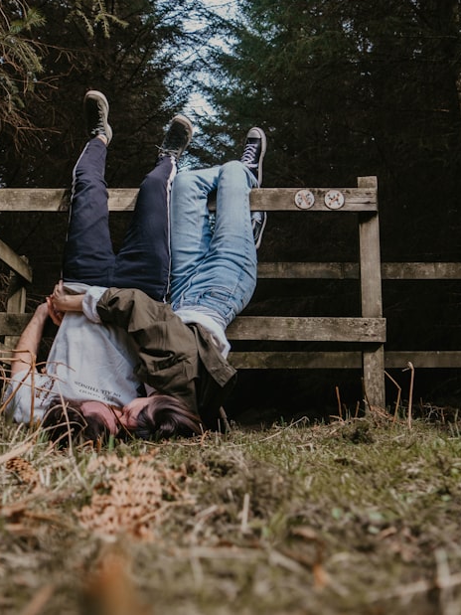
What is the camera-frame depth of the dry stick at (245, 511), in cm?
132.0
